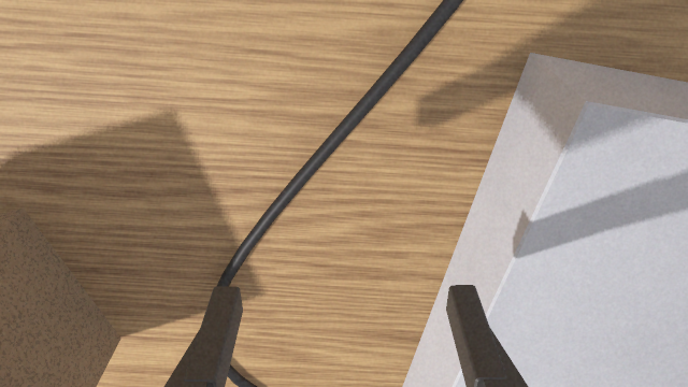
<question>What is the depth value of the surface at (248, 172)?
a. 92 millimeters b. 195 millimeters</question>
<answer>b</answer>
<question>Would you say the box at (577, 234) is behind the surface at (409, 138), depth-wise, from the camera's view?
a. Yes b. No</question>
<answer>b</answer>
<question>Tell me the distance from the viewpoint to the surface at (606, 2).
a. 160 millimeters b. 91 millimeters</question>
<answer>a</answer>
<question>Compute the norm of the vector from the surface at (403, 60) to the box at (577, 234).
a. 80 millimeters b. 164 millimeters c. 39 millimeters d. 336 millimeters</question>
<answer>a</answer>
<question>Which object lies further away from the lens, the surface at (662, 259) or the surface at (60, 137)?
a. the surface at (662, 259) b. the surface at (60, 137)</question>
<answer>b</answer>
